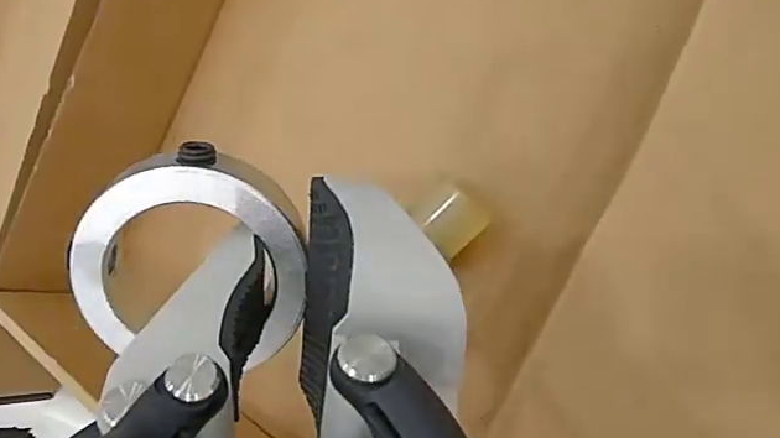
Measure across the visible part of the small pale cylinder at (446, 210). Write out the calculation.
Real size ≈ 2.5 cm
Opposite edges: (430, 191), (472, 243)
Apparent size = √((472 − 430)² + (243 − 191)²) = 67 px
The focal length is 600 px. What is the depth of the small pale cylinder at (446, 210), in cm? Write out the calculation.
Distance from the camera = focal length × real size / apparent size = 600 × 2.5 / 67 = 22.4 cm
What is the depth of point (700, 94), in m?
0.14
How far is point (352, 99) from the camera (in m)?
0.26
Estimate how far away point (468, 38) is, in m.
0.24
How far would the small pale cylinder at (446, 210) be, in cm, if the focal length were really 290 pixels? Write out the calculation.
Distance from the camera = focal length × real size / apparent size = 290 × 2.5 / 67 = 10.8 cm
